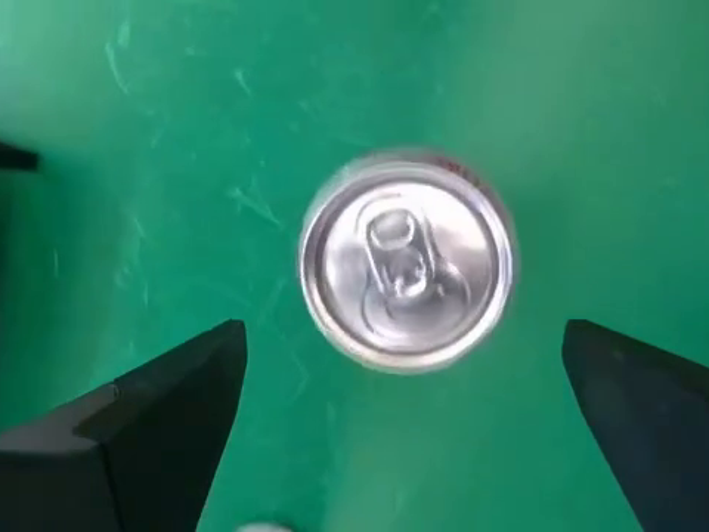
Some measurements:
Q: what depth is pixel column 263, row 414 at
A: 28.7 cm
Q: Which object lies further away from the lens, pixel column 677, row 176 or pixel column 505, row 509?
A: pixel column 505, row 509
Q: the camera and pixel column 102, row 53 more than 60 cm apart?
A: no
